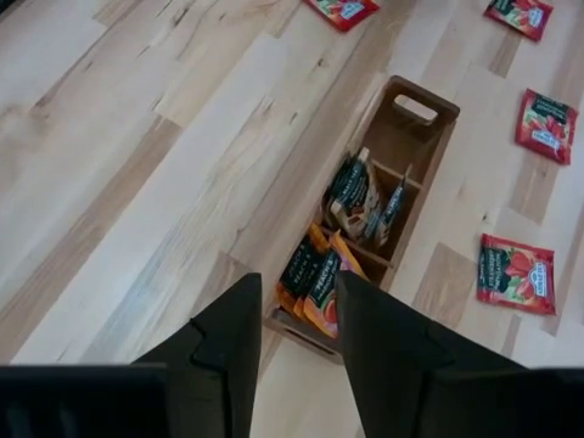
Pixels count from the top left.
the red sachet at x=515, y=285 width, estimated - 7 cm
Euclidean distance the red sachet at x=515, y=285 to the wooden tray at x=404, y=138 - 17 cm
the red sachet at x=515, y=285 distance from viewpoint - 37 cm
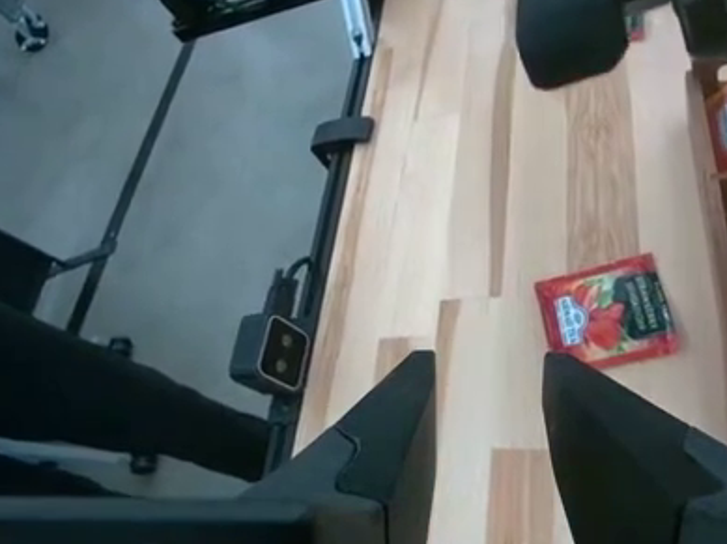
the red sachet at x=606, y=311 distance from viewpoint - 37 cm
